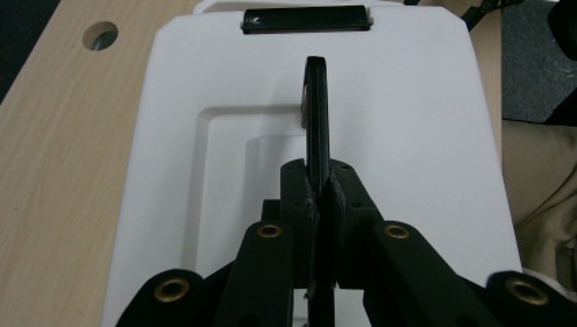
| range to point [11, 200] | 13.2 in. |
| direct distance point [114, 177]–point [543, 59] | 54.2 in. |
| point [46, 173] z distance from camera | 13.6 in. |
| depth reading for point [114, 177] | 13.3 in. |
